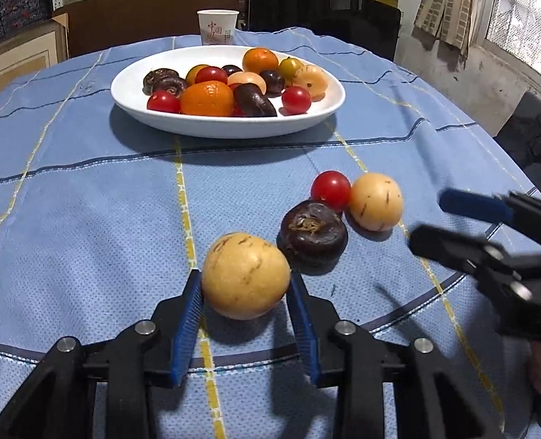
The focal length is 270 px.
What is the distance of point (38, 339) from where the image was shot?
3.68 inches

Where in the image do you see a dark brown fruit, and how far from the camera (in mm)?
(312, 232), 148 mm

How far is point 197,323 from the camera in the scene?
10.3 cm

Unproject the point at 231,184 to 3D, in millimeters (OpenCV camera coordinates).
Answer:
(-28, -25, 191)

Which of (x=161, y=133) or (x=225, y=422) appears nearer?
(x=225, y=422)

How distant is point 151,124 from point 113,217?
8.5 cm

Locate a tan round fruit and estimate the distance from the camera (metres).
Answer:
(246, 275), 0.097 metres

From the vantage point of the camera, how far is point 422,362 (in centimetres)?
6.1

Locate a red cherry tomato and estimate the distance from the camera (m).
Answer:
(331, 189), 0.169 m

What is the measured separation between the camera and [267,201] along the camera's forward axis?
186 millimetres

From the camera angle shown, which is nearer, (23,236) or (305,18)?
(23,236)

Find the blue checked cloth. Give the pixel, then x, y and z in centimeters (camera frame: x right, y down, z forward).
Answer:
[74, 195], at (-14.7, -1.8, 16.2)

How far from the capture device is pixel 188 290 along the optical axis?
0.338 feet

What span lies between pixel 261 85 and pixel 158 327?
250mm

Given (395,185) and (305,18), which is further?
(305,18)

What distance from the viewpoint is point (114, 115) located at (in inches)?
9.37

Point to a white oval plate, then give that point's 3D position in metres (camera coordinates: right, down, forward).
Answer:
(161, 117), at (-0.079, -0.076, 0.176)

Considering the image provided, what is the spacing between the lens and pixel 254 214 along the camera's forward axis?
17.6 centimetres

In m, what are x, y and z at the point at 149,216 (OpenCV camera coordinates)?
(-0.079, -0.002, 0.162)

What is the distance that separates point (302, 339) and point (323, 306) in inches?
0.58

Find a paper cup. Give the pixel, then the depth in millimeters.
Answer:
[218, 26], 355 millimeters

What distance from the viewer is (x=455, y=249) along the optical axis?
0.104 metres

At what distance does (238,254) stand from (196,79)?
189mm
